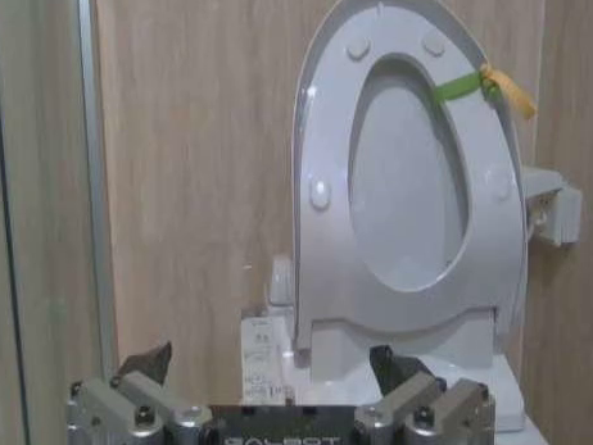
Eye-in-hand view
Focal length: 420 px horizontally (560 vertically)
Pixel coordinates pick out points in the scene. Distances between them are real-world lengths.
Distance from the spot at (385, 72) to the spot at (22, 80)? -> Around 0.600 m.
How far are the spot at (456, 341) and the spot at (317, 19) from each other? -> Around 0.611 m.
Less than 0.48 m from the camera: is that where the spot at (456, 341) is? -> No.
In this photo, does the spot at (184, 63) lie less than 2 m from the point the shot was taken from? -> Yes.
Of the spot at (22, 80) and the spot at (185, 145), which sits deeper in the scene? -> The spot at (185, 145).
Does the spot at (317, 19) fall at a range of less than 0.6 m from the camera? -> No.
